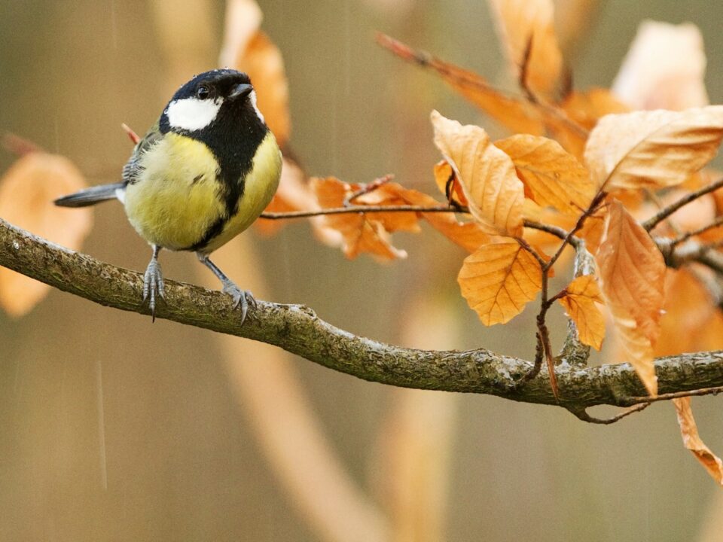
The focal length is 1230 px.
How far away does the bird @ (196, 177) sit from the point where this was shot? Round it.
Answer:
44cm.
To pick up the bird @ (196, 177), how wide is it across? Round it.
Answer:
5cm.
